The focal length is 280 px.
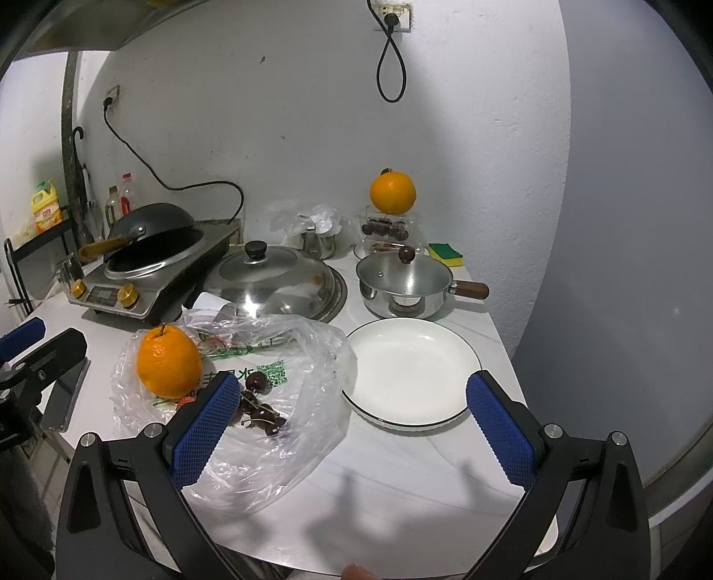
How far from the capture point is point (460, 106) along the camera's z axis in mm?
516

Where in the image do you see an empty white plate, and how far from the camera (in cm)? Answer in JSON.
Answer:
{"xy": [408, 370], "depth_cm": 34.4}

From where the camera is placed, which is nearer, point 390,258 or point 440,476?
point 440,476

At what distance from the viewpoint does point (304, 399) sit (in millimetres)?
273

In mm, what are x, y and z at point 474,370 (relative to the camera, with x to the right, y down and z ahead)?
(156, 101, 317)

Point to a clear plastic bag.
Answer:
(285, 428)

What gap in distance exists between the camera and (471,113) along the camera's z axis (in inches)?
20.49

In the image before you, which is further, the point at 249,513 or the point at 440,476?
the point at 440,476

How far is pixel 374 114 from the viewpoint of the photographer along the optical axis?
559 mm

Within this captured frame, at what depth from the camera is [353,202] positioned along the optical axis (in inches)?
26.79

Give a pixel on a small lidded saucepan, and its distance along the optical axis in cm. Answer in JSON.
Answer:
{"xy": [403, 286], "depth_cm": 45.3}

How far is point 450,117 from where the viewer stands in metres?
0.535

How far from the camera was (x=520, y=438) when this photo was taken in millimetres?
62

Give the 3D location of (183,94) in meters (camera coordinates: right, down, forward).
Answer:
(-0.503, -0.588, 0.538)

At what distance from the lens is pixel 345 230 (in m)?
0.678

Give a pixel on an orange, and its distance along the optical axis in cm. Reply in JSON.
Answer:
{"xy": [168, 362], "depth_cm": 26.2}

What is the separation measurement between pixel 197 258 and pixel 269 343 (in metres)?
0.268

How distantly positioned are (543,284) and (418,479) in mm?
598

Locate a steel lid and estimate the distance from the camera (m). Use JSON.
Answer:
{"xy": [276, 281], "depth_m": 0.443}

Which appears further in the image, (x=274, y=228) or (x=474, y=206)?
(x=274, y=228)

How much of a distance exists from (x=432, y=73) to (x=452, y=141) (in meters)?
0.183

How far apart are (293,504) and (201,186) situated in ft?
2.675

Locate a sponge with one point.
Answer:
(446, 254)
